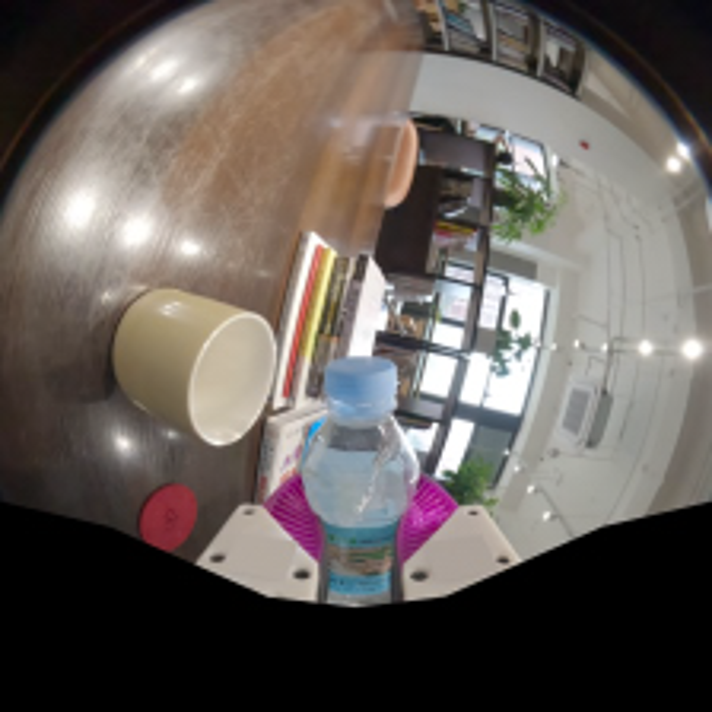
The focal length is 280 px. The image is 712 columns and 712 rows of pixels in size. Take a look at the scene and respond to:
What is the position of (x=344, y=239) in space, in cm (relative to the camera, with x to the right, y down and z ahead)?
(-2.3, -21.9, 49.8)

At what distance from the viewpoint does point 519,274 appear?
5.222m

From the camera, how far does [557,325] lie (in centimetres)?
481.8

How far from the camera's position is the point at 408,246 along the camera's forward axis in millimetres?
1456

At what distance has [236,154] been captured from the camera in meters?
0.182

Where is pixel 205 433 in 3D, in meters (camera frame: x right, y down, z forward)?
(-0.086, 0.045, 0.136)

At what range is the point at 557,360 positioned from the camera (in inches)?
190.95

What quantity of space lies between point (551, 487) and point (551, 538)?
3.969ft

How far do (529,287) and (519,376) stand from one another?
202.0cm

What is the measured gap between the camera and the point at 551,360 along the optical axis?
4.913 m

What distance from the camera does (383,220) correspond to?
148.3 centimetres

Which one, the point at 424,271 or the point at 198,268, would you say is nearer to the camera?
the point at 198,268

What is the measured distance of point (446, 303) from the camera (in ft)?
17.812

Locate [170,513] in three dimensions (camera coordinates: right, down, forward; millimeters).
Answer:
(-185, 157, 191)

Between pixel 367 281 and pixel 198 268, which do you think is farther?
pixel 367 281

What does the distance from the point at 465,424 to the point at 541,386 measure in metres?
1.949

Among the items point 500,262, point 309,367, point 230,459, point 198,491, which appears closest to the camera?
point 198,491

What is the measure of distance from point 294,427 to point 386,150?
70.1 centimetres

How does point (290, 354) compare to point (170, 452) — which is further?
point (290, 354)

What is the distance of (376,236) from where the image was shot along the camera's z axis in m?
0.707

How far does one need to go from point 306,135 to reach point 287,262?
6.95 inches

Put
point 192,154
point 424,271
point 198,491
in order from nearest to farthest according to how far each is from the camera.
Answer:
point 192,154
point 198,491
point 424,271

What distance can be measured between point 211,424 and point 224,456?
16.1cm
